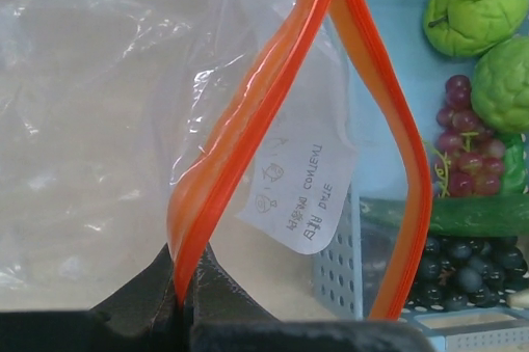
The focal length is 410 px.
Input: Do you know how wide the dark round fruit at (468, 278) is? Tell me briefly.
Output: 1.8cm or so.
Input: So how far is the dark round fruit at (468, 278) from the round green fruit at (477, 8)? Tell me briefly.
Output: Close to 20.2cm.
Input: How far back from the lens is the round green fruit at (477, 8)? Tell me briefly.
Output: 30.4cm from the camera.
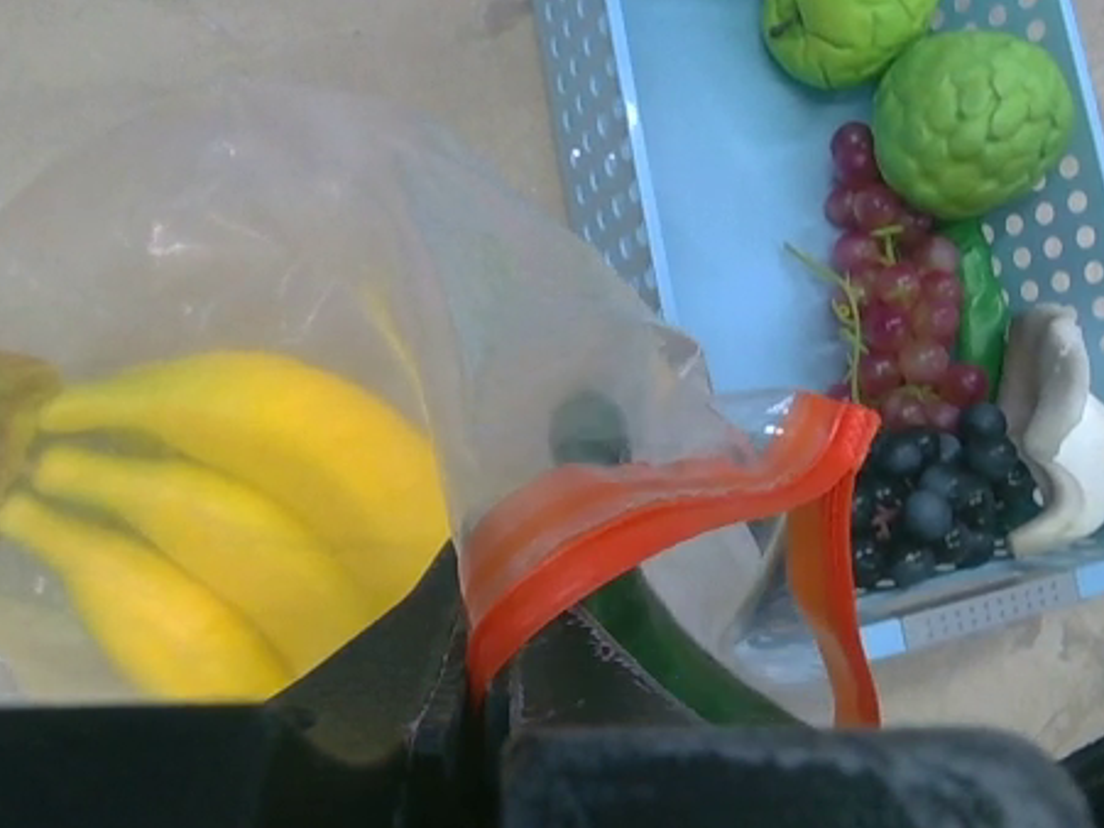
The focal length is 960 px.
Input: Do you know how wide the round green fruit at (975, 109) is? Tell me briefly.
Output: 7.1cm or so.
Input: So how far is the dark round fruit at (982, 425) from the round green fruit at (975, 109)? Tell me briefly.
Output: Close to 12.1cm.
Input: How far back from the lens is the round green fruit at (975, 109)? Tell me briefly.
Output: 35.5cm from the camera.
